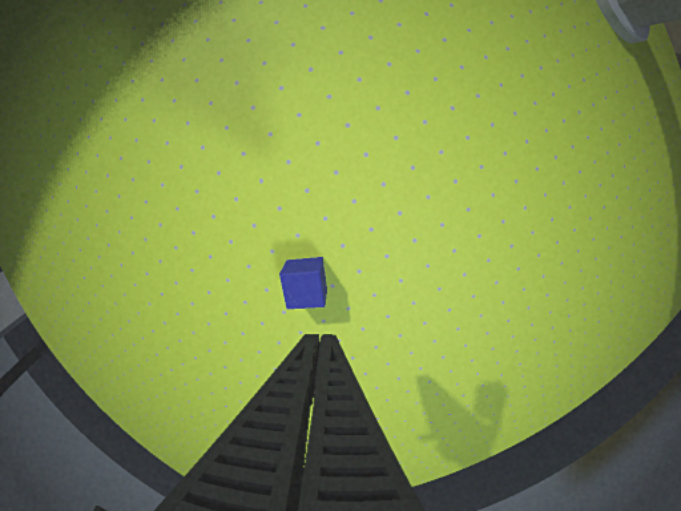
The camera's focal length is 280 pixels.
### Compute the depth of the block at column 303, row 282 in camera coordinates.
197 mm.

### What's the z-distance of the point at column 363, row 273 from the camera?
226 mm.

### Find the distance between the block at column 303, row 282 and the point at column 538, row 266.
212 mm.

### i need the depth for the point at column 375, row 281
228 mm.

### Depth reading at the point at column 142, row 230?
216 mm.

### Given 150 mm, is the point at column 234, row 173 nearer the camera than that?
Nope.

